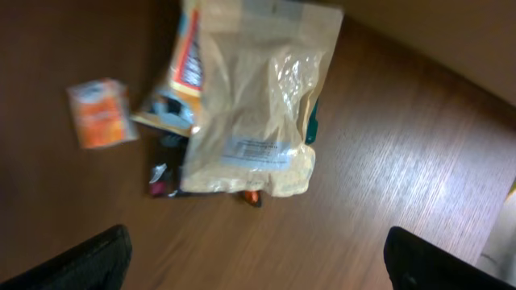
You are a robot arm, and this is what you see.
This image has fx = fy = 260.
gripper aperture needed for the small orange packet seen at (105,126)? [cm]
Answer: 7.1 centimetres
Tell me how far into the scene the pale pouch seen at (268,39) sits, measured from the camera. [cm]
Answer: 31.6 centimetres
